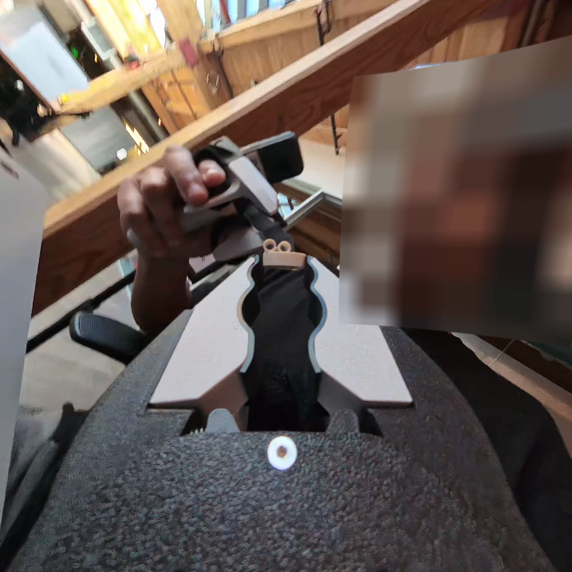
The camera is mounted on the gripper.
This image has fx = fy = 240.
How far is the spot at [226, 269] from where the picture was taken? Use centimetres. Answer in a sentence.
Looking through the camera, the spot at [226, 269] is about 68.4 centimetres away.

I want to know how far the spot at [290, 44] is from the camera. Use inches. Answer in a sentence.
The spot at [290, 44] sits 116.0 inches from the camera.

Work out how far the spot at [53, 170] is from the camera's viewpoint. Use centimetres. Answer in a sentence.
The spot at [53, 170] appears at a camera distance of 360.8 centimetres.

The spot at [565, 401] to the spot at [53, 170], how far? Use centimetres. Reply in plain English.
Straight-line distance, the spot at [565, 401] to the spot at [53, 170]: 637.9 centimetres.

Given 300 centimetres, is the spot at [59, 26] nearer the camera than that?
no

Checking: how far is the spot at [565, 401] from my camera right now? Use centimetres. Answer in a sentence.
The spot at [565, 401] lies at roughly 174.4 centimetres from the camera.

